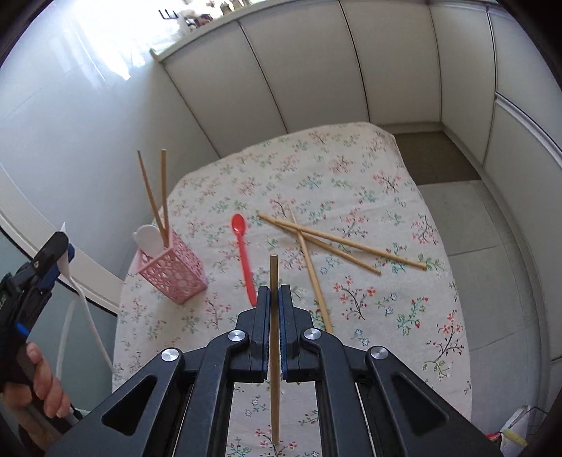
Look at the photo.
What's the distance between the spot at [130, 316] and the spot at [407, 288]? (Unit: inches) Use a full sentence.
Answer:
As the crow flies, the spot at [130, 316] to the spot at [407, 288] is 19.7 in.
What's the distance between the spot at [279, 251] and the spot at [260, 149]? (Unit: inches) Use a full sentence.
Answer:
As the crow flies, the spot at [279, 251] to the spot at [260, 149] is 12.5 in.
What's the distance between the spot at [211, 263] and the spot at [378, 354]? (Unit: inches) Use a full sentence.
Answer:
As the crow flies, the spot at [211, 263] to the spot at [378, 354] is 13.9 in.
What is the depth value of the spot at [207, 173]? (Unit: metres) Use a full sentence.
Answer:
The spot at [207, 173] sits 0.569 m from the camera.
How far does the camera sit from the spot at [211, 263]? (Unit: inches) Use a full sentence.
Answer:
The depth of the spot at [211, 263] is 14.9 in.
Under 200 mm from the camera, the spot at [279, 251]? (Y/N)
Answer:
N.
